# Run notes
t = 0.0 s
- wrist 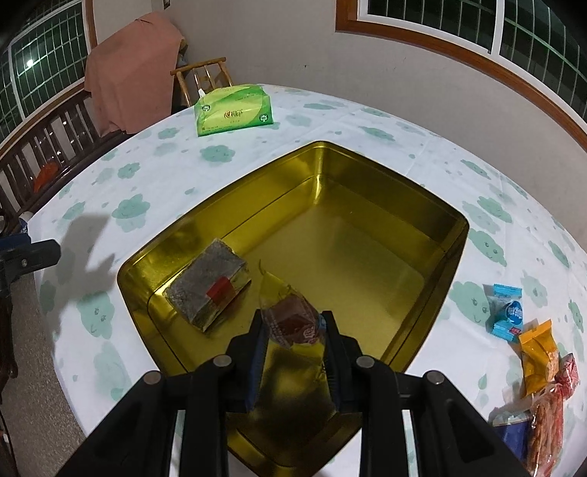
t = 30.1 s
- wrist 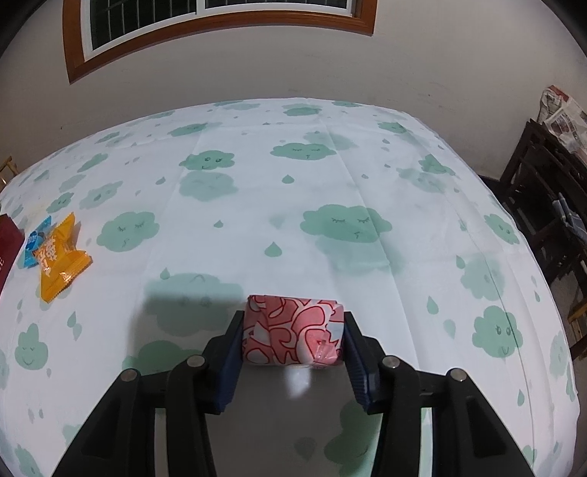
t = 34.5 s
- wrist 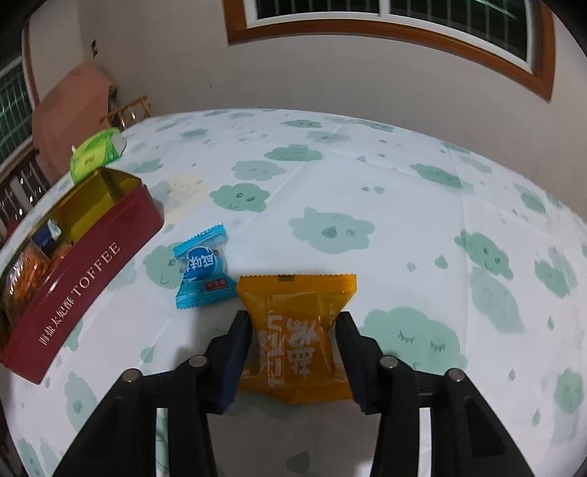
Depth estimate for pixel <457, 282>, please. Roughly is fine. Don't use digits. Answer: Fourteen centimetres.
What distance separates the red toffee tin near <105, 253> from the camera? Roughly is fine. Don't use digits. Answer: Fifteen centimetres.
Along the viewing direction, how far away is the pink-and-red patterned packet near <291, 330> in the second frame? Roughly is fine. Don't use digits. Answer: Ten centimetres.
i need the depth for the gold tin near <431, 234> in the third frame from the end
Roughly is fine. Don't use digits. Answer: Twenty centimetres.
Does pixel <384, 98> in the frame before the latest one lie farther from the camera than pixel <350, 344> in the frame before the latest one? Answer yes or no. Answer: Yes.
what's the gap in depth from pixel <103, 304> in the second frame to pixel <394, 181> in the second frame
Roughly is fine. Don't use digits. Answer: Eleven centimetres.
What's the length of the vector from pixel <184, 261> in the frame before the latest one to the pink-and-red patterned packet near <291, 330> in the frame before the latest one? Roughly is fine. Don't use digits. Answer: Ten centimetres.
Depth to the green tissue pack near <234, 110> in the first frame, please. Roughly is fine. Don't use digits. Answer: Thirty-five centimetres.
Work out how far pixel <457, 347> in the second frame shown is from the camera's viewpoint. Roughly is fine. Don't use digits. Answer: Eleven centimetres.
